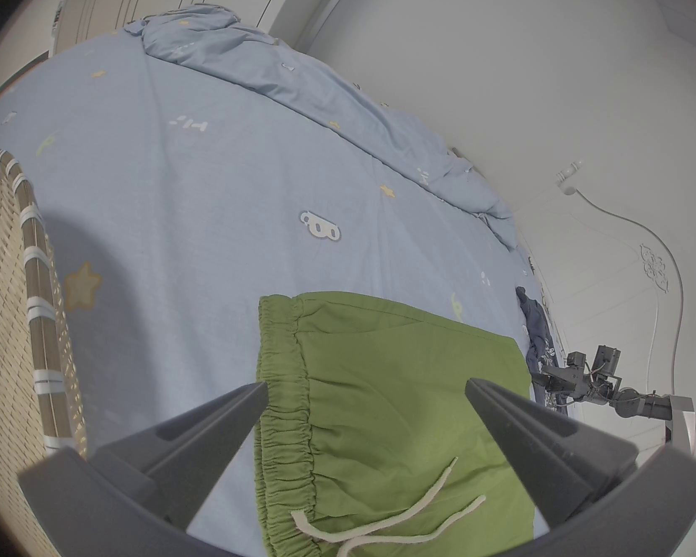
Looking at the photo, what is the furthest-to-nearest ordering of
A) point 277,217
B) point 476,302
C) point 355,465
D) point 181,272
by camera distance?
point 476,302 → point 277,217 → point 181,272 → point 355,465

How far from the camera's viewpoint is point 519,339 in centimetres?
42.5

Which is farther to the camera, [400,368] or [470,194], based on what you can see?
[470,194]

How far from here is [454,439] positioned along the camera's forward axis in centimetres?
15.6

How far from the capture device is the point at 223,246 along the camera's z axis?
0.569ft

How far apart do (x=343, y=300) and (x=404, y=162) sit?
0.422m

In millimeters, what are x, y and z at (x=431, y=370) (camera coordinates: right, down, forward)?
(95, 106, 227)

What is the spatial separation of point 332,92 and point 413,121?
33.7 centimetres

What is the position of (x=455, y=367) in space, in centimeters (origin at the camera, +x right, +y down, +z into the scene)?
(14.0, 11.8, 25.1)

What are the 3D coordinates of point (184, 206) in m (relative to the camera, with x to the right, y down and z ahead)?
(-0.150, -0.065, 0.167)

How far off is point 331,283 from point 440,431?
0.559ft

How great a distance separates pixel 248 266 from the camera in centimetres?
17.9

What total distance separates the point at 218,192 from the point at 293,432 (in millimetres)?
219

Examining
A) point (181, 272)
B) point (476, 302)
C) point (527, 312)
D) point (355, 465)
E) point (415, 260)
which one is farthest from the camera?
point (527, 312)

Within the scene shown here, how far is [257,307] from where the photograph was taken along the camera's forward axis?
0.548 feet

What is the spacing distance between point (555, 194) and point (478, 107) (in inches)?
29.21

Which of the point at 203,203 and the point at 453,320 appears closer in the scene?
the point at 203,203

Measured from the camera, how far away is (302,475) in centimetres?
10.0

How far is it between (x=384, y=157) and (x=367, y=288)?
0.349 metres

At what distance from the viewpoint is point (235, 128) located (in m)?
0.247

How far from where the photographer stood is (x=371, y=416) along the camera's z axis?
5.04 inches

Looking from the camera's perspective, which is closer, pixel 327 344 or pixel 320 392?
pixel 320 392

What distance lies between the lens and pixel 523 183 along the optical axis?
1061 millimetres
